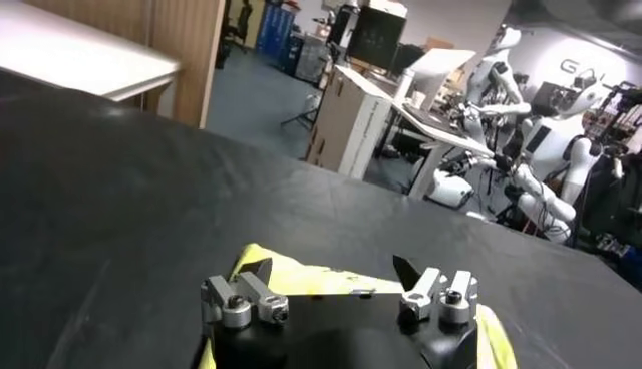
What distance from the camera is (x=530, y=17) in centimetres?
619.5

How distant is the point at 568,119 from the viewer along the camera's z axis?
1802 mm

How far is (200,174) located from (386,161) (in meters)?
3.134

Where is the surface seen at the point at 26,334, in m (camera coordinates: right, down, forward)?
(-0.203, 0.100, 0.227)

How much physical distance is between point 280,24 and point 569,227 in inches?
245.58

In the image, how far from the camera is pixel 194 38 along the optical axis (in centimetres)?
105.8

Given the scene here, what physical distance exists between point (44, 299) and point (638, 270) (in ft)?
11.402

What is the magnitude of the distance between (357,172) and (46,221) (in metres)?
1.105

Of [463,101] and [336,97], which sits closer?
[336,97]

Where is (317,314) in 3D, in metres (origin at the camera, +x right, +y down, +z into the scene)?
(-0.002, 0.061, 0.162)

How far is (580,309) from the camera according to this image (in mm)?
529

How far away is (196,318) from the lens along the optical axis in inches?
11.14

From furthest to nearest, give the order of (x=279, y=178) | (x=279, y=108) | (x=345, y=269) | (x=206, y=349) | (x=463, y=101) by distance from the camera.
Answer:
1. (x=279, y=108)
2. (x=463, y=101)
3. (x=279, y=178)
4. (x=345, y=269)
5. (x=206, y=349)

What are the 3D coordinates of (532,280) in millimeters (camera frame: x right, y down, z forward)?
(361, 154, 559)

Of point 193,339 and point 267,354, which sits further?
point 193,339

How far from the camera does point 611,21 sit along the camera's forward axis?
5616 millimetres

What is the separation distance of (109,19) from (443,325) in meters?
1.537

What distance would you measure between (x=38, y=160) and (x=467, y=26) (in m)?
8.178

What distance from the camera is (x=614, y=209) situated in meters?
2.315

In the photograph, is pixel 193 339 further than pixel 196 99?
No

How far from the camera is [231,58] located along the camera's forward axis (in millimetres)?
5537

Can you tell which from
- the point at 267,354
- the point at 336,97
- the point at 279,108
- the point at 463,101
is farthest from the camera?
the point at 279,108

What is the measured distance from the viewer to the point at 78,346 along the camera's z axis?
0.231 meters
